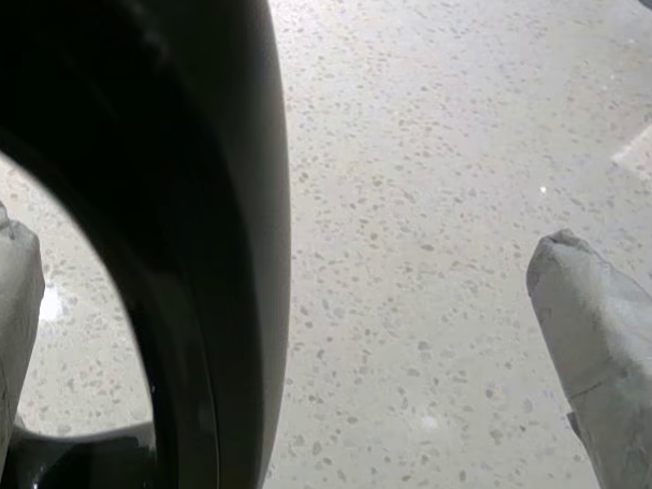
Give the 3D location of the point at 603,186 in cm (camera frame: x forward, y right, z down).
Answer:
(33.6, 12.4, -2.5)

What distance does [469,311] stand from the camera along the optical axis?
280 mm

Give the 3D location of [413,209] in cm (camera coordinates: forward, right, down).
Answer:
(30.9, 3.6, -1.5)

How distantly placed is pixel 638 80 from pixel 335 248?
207mm

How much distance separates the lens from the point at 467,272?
293mm

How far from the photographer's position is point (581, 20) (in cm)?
41.8

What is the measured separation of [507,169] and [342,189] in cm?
8.0

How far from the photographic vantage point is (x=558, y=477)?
24.2cm

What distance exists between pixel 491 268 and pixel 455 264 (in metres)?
0.014

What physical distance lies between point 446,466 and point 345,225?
10.8 centimetres

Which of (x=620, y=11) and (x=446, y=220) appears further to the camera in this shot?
(x=620, y=11)

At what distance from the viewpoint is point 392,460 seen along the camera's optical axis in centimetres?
23.5

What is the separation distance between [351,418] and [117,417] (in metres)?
0.082

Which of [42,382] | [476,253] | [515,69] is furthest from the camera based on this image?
[515,69]

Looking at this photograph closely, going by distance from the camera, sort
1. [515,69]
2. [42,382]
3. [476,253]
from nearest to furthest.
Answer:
[42,382], [476,253], [515,69]

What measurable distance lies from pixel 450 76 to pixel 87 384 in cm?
24.0

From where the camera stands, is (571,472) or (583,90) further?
(583,90)

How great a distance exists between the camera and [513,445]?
0.247 metres

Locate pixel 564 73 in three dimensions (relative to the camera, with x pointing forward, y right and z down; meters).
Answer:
(0.385, 0.121, -0.087)

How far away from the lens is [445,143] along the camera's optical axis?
1.112 ft

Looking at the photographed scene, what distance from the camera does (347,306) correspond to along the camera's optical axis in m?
0.272

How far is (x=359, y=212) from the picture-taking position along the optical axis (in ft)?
0.995

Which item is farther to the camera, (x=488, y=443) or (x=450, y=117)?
(x=450, y=117)
